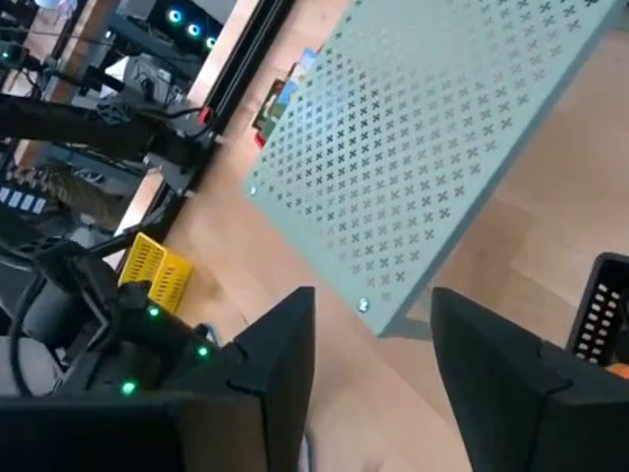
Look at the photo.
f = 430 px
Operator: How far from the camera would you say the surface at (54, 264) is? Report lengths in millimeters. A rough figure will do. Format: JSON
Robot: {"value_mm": 353}
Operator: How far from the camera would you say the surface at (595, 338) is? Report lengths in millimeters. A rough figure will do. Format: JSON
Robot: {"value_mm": 278}
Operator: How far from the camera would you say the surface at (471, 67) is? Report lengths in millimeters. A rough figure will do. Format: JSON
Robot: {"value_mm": 269}
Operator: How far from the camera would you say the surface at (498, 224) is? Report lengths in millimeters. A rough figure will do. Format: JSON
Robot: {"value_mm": 369}
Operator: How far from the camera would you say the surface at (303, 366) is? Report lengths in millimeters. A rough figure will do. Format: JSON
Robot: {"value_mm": 86}
